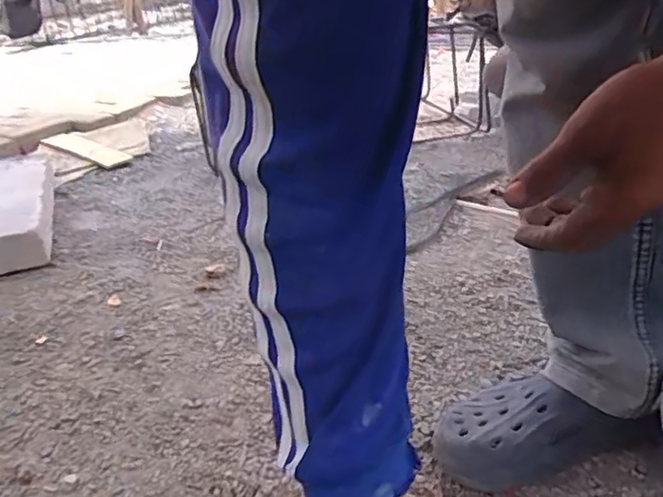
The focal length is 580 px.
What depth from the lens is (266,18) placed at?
231 mm

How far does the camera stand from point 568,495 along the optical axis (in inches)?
20.38

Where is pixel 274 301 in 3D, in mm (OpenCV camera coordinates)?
(-29, 27, 294)

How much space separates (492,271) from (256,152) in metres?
0.696

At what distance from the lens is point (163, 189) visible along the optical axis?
1.479 meters

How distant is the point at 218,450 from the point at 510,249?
587mm

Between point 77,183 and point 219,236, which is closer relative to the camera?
point 219,236

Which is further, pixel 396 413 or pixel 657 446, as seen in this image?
pixel 657 446

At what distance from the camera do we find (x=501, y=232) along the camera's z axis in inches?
39.97

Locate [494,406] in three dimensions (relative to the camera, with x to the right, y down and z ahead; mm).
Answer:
(163, 159, 571)

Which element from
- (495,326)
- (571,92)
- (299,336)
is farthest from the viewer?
(495,326)

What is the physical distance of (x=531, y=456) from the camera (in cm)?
52.4

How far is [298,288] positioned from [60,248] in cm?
103.2

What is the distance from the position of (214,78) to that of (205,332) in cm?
61.7

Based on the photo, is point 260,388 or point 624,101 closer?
point 624,101

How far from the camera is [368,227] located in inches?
11.57

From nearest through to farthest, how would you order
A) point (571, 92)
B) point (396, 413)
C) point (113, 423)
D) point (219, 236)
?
point (396, 413) → point (571, 92) → point (113, 423) → point (219, 236)

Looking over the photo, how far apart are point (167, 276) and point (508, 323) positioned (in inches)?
23.39

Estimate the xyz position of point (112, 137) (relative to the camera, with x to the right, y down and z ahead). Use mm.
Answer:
(-750, -373, 2016)

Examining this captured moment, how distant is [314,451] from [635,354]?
0.342 meters

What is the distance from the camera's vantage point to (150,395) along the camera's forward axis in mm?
723

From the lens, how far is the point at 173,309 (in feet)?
3.004

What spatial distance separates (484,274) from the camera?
2.944ft
